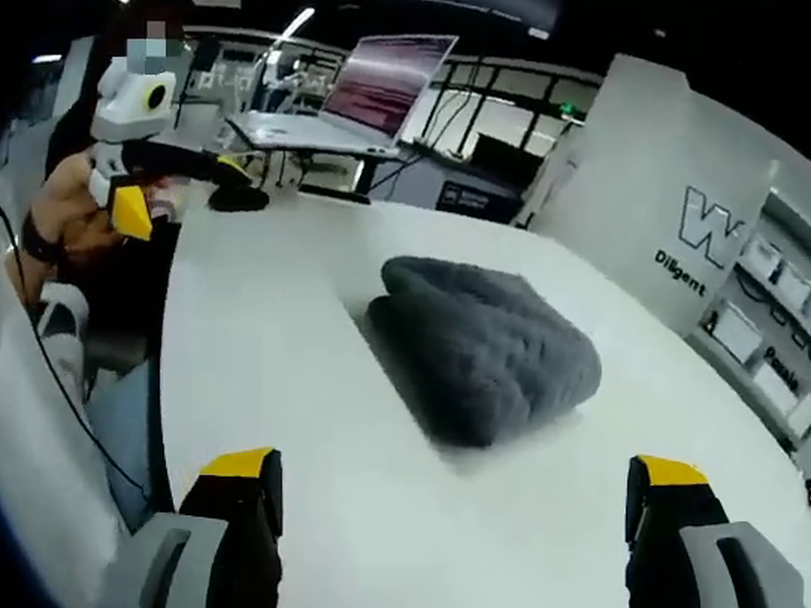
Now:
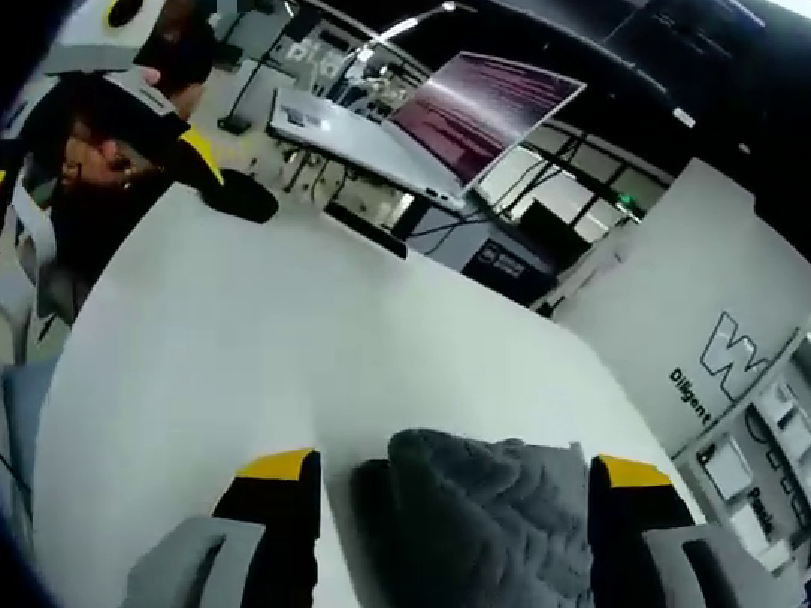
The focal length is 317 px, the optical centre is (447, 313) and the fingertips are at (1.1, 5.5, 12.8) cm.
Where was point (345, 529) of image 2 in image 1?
[371, 335]
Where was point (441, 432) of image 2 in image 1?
[410, 258]
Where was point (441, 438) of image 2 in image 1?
[412, 261]
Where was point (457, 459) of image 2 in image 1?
[427, 268]
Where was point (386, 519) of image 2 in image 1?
[394, 324]
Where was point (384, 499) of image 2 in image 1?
[391, 311]
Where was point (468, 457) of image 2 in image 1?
[434, 267]
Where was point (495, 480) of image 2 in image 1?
[461, 280]
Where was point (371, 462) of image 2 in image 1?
[377, 297]
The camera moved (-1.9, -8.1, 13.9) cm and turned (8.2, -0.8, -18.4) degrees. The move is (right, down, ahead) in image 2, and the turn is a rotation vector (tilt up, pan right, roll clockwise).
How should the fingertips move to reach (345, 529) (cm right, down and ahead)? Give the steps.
Same point in image 1: (371, 335)
Lens distortion: too large to triangulate
Depth ≈ 14.5 cm
Right of the camera ≈ -5.9 cm
Down from the camera ≈ 12.5 cm
Offset = (right, down, depth) - fingertips = (-5.9, 12.5, 14.5) - (1.1, 5.5, 12.8) = (-7.0, 7.0, 1.7) cm
Is that point where the fingertips would close? no
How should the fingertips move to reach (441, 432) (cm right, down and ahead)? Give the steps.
Same point in image 1: (410, 258)
Lens distortion: small
Corrected for the turn = (410, 258) rotated by (-8.2, 0.8, 18.4) degrees = (427, 295)
Disparity in y = 295 - 432 = -137 px
Pixels from centre = 295 - 313 = -18 px
Depth = (focal length × move down - pixels from centre × move ahead) / disparity = (317 × (-8.1) - (-18) × 13.9) / (-137) = (-2567.7 - (-250.2)) / (-137) = -2317.5 / (-137) = 16.9 cm
Right of the camera ≈ -0.3 cm
Down from the camera ≈ 6.7 cm
Offset = (right, down, depth) - fingertips = (-0.3, 6.7, 16.9) - (1.1, 5.5, 12.8) = (-1.4, 1.2, 4.1) cm
Is that point where the fingertips would close? no
